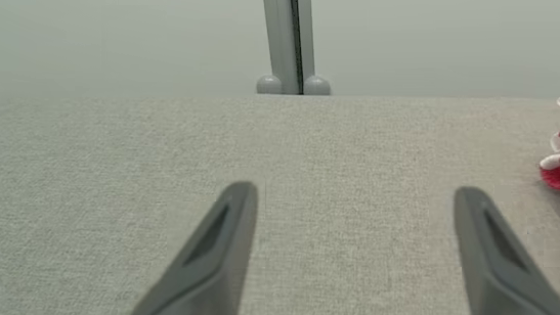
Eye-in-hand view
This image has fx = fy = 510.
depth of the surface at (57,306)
26.2 cm or so.
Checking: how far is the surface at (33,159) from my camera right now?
The surface at (33,159) sits about 38.1 cm away.
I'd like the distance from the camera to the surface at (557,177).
28.8 cm or so.
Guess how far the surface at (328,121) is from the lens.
Estimated at 40.0 cm.
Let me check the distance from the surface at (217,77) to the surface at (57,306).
Looks like 53.3 cm.
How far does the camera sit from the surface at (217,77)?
75.9 cm.
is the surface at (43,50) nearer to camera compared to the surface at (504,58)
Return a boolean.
False
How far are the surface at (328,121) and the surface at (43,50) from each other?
Approximately 56.1 cm.
